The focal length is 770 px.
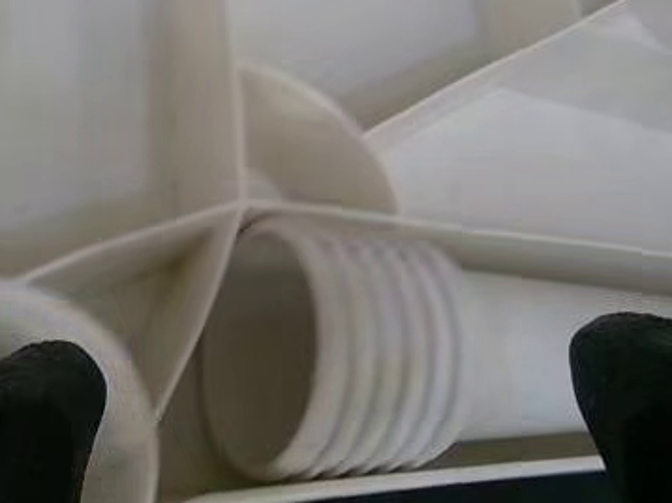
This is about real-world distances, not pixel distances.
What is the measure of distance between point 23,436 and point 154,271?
91 millimetres

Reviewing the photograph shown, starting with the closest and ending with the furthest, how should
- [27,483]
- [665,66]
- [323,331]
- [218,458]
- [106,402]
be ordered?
[27,483], [106,402], [323,331], [218,458], [665,66]

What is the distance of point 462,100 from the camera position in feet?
0.747

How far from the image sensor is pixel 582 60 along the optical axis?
253 mm

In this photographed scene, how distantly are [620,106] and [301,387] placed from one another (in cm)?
19.1

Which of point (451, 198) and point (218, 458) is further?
point (451, 198)

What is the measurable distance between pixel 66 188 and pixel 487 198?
0.119 meters

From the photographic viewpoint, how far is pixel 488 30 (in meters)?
0.250

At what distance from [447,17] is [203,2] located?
0.289ft

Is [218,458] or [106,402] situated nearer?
[106,402]

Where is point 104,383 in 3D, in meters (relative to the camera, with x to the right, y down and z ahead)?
(-0.030, 0.017, 0.097)

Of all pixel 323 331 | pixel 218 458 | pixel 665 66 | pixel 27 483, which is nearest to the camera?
pixel 27 483

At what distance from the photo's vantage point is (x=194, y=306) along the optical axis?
0.143 m

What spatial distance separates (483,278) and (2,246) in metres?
0.104

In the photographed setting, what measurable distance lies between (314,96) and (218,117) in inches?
1.05

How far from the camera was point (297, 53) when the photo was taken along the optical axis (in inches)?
7.99

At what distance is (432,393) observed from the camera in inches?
5.62

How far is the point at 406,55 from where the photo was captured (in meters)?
0.226

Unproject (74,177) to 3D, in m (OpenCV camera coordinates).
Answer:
(-0.057, -0.016, 0.166)

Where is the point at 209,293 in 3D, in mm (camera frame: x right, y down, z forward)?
(-23, 8, 141)

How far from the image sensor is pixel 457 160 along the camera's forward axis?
0.222 meters

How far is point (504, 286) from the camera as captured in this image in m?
0.178

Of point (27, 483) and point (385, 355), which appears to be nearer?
point (27, 483)
